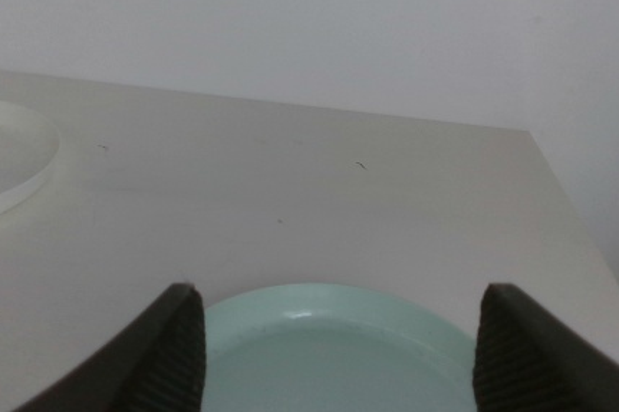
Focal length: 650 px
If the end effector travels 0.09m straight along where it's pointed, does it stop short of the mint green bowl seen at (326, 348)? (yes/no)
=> yes
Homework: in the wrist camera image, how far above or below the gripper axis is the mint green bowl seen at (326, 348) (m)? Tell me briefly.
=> 0.146m down relative to the gripper axis.
